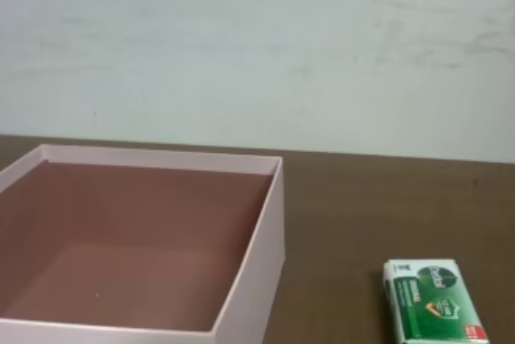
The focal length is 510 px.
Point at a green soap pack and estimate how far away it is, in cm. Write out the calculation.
Location: (440, 333)
Opposite edges: (392, 315), (475, 310)
Span in the image = sqrt((475 - 392)^2 + (315 - 310)^2) = 83 px
Actual span: about 5.5 cm
Distance from the camera = focal length * actual span / span in the image = 510 * 5.5 / 83 = 33.8 cm
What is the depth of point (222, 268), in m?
0.41
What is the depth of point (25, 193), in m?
0.37
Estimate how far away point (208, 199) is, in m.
0.40
